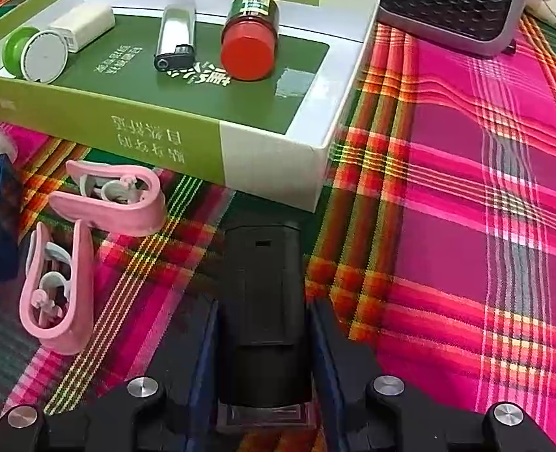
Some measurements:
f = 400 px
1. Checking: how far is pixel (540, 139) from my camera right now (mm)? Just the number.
195
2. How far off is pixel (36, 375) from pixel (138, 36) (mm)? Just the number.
216
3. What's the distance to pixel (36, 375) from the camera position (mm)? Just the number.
111
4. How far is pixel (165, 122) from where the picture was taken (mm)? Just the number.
141
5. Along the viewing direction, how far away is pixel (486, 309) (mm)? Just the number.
133
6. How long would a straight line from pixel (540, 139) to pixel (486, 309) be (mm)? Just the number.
127
